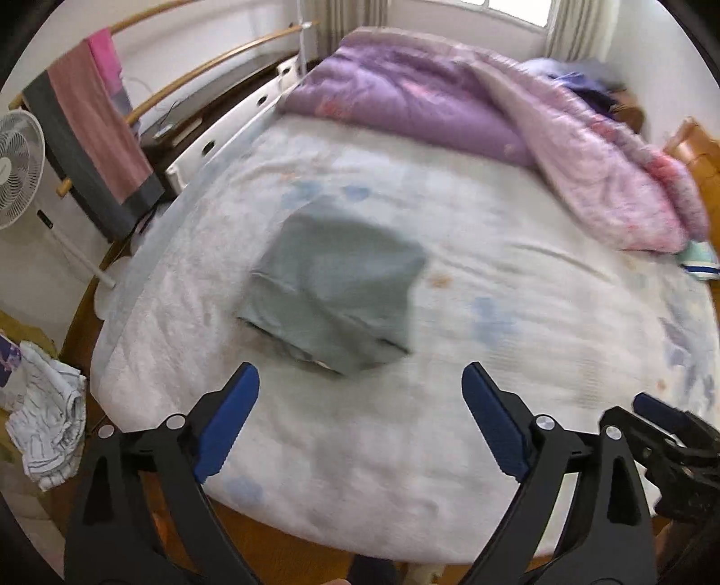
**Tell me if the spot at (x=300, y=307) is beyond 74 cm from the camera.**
No.

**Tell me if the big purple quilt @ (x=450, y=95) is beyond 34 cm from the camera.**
Yes.

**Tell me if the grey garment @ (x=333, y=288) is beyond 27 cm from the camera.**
Yes.

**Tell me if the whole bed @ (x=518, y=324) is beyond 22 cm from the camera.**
Yes.

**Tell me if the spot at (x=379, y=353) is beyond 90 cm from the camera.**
No.

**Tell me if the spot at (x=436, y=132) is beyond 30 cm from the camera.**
Yes.

